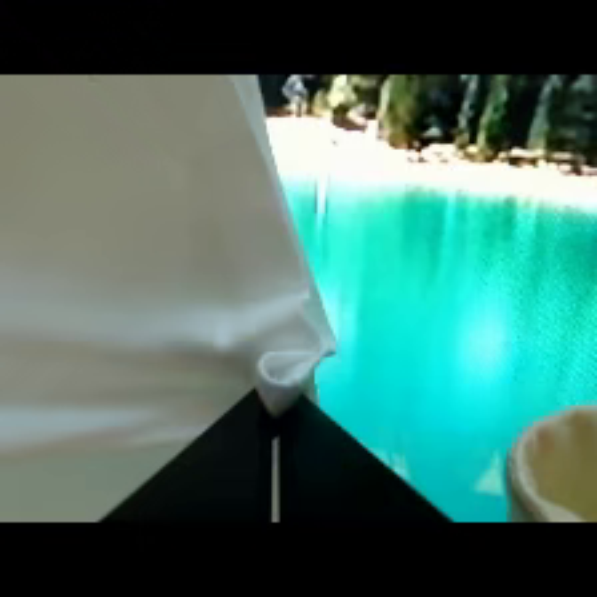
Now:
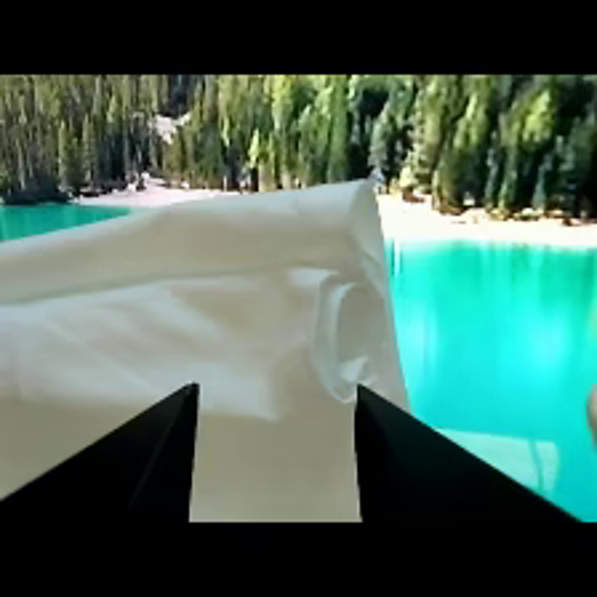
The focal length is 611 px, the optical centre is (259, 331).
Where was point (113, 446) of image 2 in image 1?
on the gripper
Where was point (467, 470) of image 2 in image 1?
on the gripper
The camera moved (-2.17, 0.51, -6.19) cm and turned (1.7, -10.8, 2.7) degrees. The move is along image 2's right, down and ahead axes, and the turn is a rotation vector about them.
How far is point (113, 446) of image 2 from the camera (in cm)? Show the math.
Same point in image 1: it moves with the camera, so can't triangulate
Depth ≈ 15.6 cm
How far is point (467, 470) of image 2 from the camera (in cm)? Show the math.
Same point in image 1: it moves with the camera, so can't triangulate
Depth ≈ 14.5 cm
